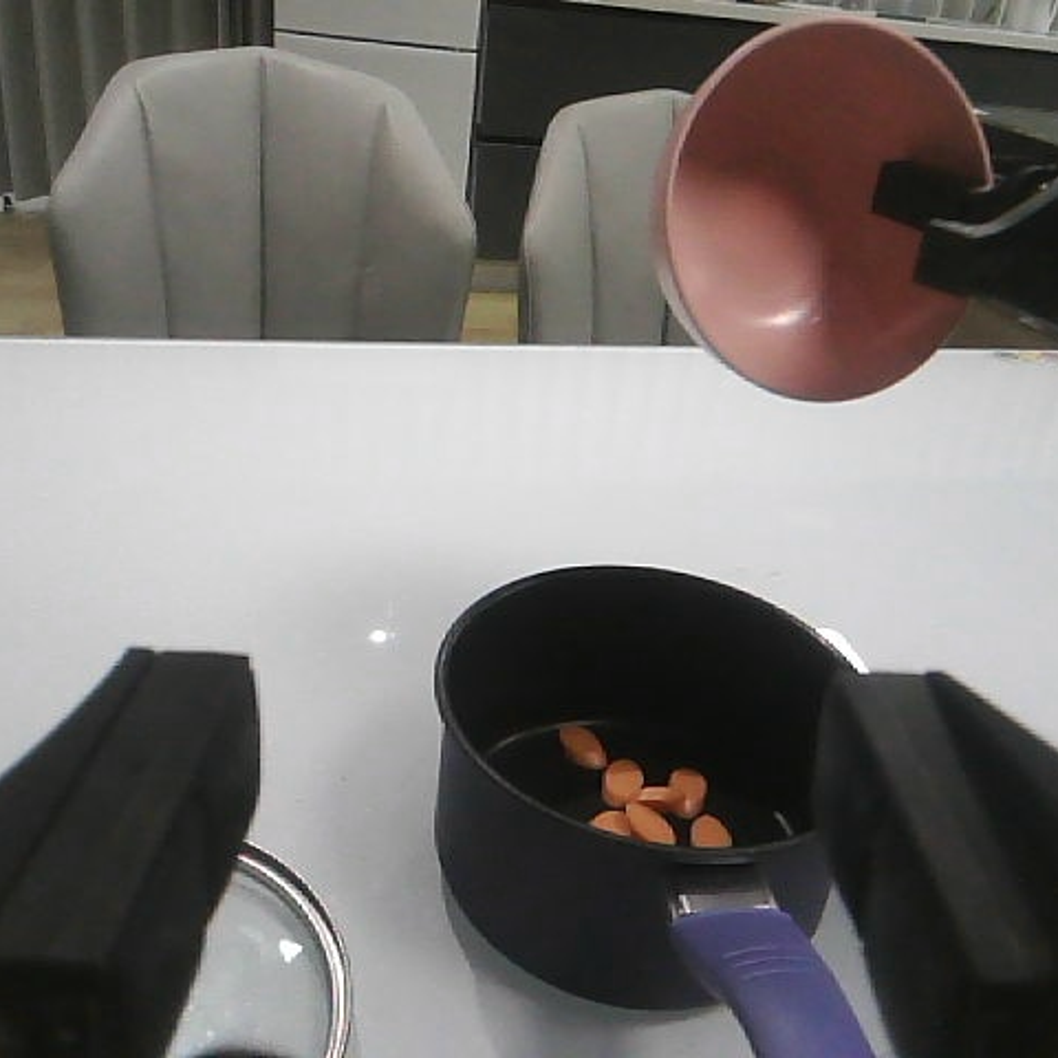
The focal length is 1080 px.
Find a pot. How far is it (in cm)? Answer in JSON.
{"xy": [677, 666], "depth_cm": 47.9}
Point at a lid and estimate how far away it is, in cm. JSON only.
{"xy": [270, 992], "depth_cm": 37.7}
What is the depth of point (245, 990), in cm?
37.7
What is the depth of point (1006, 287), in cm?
35.8
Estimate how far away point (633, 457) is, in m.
0.788
